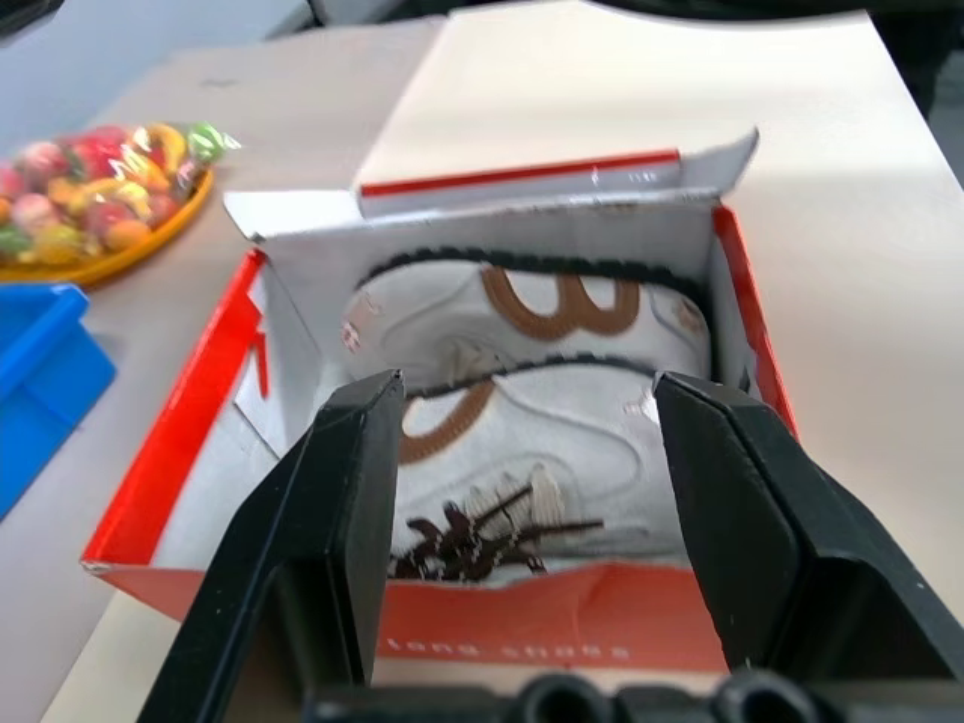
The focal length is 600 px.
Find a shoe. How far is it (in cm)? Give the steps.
Location: (446, 323)
Edge pixels: (342, 329), (701, 313)
Size in pixels = sqrt((701 - 342)**2 + (329 - 313)**2) = 359 px
Actual size ~ 14.4 cm
Depth = focal length * actual size / size in pixels = 600 * 14.4 / 359 = 24.1 cm
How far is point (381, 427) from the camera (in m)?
0.082
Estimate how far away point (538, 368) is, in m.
0.209
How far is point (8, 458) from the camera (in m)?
0.277
